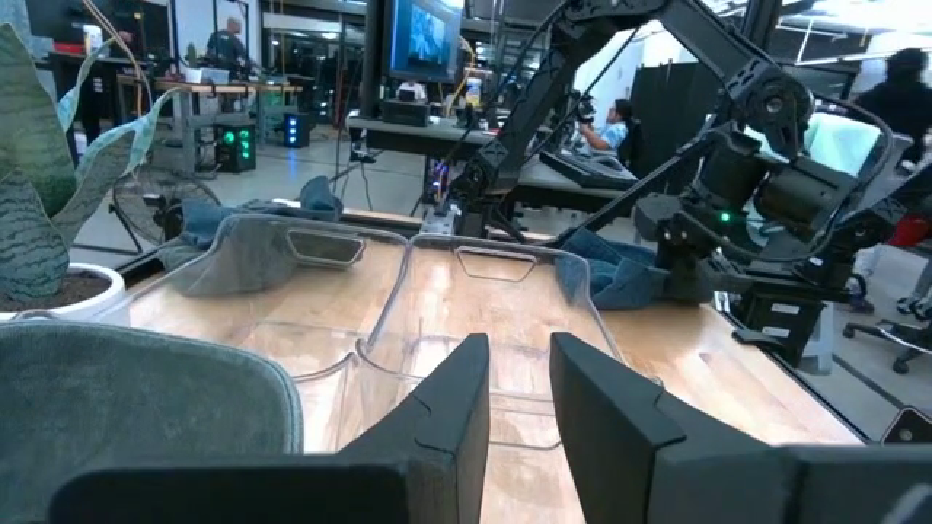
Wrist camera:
- What's the depth of the plant at pixel [53, 194] in this frame? A rough figure will do.
- The camera is 30 centimeters from the plant at pixel [53, 194].
- Estimate the left/right move needed to align the gripper with the plant at pixel [53, 194]. A rough figure will do.
- Probably 28 centimeters to the left.
